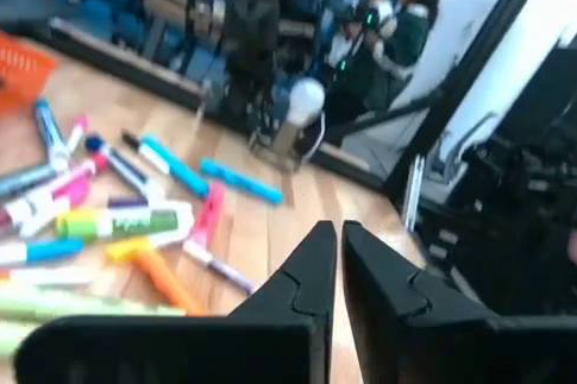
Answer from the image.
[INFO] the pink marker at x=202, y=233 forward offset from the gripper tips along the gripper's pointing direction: 24.4 cm
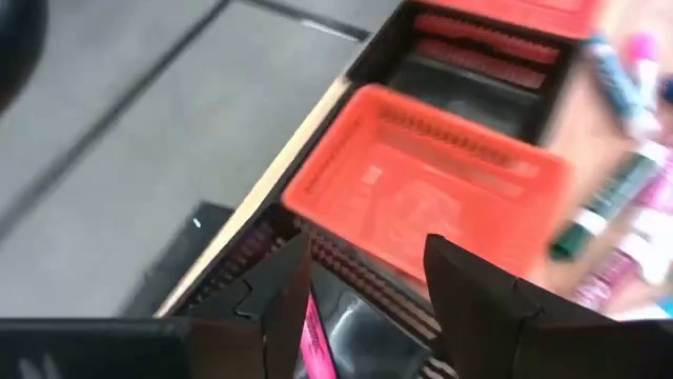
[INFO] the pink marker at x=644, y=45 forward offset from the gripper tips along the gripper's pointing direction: 22.9 cm
